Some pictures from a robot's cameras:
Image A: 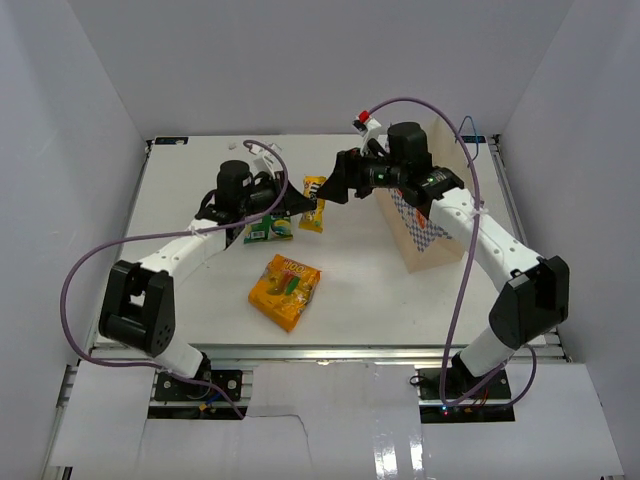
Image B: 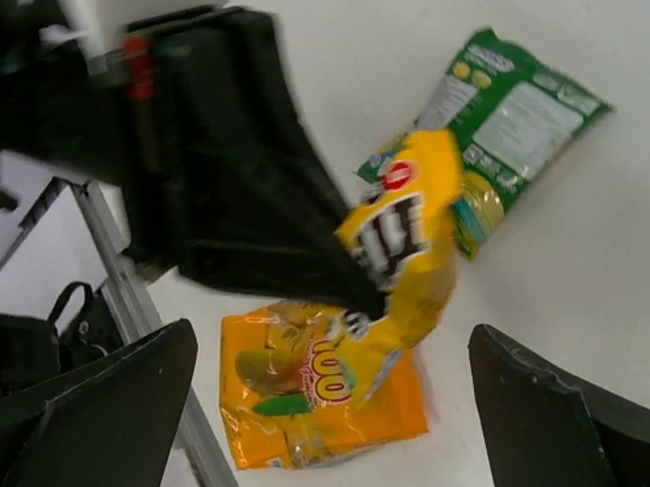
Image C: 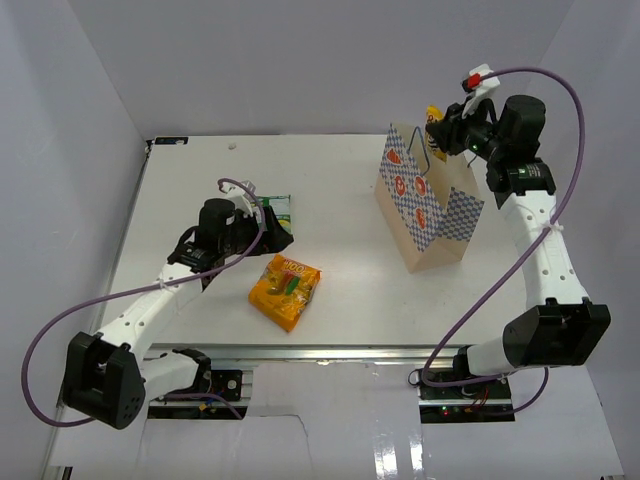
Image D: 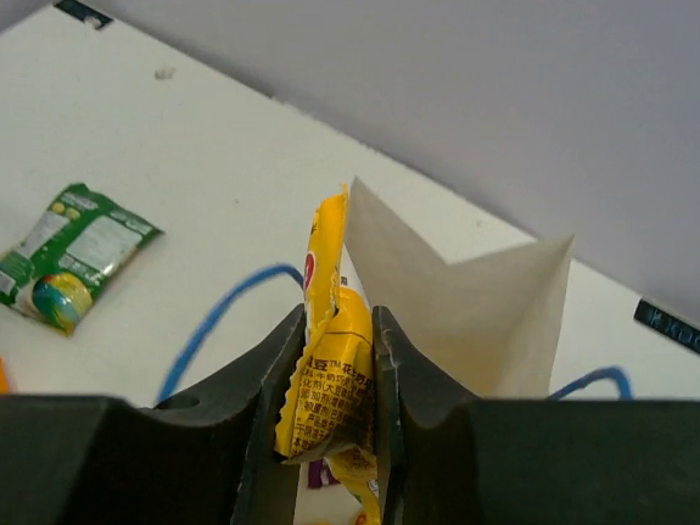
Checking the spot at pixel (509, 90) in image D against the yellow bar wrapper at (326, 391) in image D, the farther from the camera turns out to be the spot at pixel (509, 90) in image D.
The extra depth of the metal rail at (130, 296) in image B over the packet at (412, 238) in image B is 44.5 cm.
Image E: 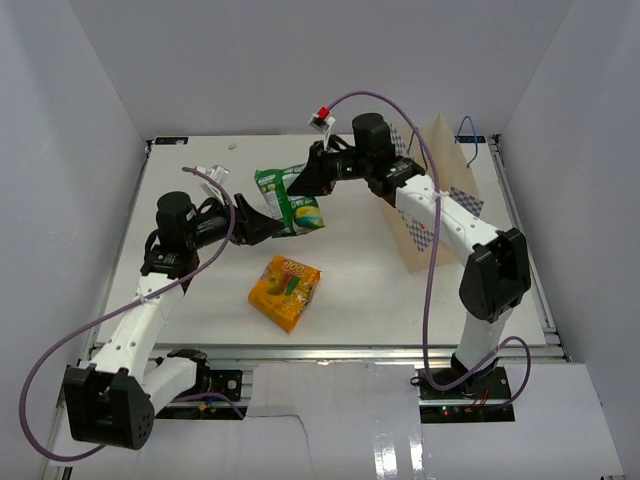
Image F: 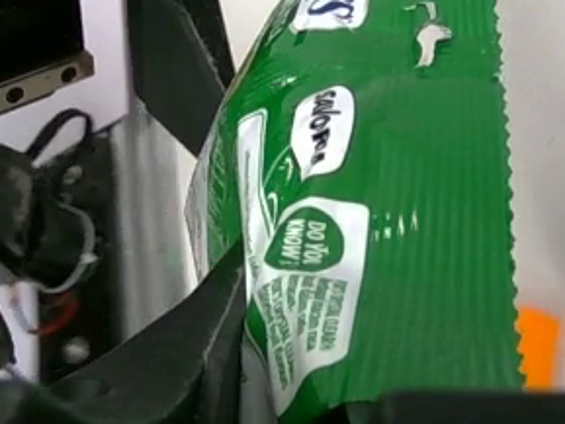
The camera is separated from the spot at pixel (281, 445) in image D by 9.3 cm.
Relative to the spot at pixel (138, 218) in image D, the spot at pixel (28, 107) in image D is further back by 10.2 cm.
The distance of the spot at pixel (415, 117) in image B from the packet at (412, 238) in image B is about 31.6 cm.
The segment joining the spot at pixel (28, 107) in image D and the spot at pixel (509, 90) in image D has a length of 64.6 cm.
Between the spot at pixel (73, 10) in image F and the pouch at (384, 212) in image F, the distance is 19.4 cm.
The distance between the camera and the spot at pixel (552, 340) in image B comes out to 35.3 cm.
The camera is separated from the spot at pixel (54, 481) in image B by 8.0 cm.
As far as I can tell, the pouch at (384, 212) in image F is 9.8 cm from the camera.
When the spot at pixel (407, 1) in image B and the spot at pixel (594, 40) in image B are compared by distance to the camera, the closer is the spot at pixel (594, 40) in image B.
